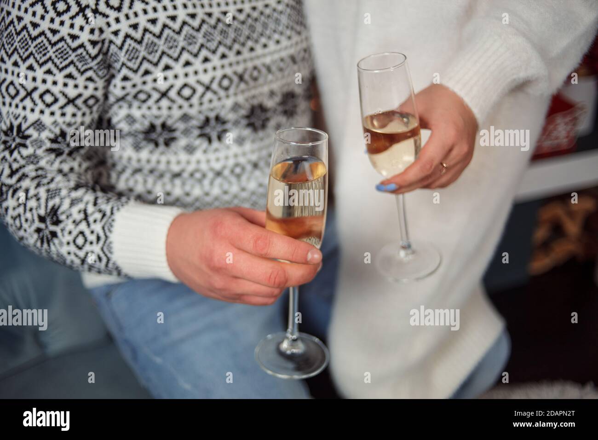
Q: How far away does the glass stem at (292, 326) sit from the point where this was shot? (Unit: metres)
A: Maybe 0.789 m.
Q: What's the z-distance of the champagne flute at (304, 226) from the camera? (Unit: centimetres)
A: 69.6 cm or so.
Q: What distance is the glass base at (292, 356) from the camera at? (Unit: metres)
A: That's 0.794 m.
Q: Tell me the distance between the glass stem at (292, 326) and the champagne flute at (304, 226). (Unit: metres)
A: Looks like 0.130 m.
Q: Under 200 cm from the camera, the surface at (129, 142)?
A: Yes.
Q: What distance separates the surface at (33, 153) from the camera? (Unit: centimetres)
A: Depth: 78.3 cm.
